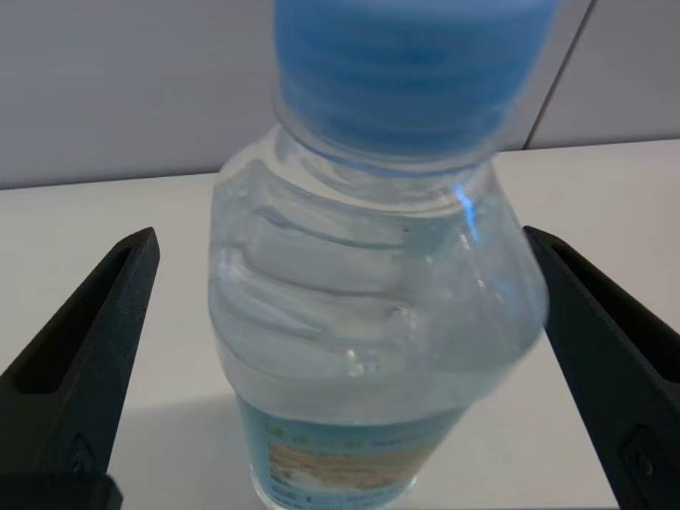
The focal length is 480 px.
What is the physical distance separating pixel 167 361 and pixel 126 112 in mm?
136

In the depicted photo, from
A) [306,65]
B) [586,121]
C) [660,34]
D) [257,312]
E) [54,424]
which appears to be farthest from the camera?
[586,121]

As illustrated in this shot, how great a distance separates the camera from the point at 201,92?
24.9 centimetres

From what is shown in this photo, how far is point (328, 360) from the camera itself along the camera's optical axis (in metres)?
0.204

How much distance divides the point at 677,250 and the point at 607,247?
40 mm

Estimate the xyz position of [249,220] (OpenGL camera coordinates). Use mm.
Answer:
(-51, 20, -264)

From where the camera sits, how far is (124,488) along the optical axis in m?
0.172

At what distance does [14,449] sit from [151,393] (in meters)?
0.146

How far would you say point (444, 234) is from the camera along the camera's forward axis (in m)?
0.266

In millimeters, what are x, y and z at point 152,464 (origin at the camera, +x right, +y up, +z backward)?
(-74, -82, -179)

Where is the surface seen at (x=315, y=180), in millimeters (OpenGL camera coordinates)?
(-16, 44, -282)

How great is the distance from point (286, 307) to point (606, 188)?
223mm

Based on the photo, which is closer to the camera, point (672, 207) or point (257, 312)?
point (257, 312)

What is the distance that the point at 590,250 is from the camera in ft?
0.900

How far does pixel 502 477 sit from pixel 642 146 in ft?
0.877

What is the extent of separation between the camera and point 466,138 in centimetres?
30.5

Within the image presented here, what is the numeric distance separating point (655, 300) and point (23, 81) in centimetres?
33.9

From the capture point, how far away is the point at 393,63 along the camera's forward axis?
0.844 ft

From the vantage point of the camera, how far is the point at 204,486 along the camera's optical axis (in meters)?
0.175

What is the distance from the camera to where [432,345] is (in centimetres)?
22.1

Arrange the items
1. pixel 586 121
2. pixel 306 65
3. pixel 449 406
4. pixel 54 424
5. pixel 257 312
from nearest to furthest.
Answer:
pixel 54 424 < pixel 449 406 < pixel 257 312 < pixel 306 65 < pixel 586 121

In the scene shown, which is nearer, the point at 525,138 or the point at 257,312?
the point at 257,312

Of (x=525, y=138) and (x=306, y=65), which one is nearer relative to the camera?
(x=306, y=65)
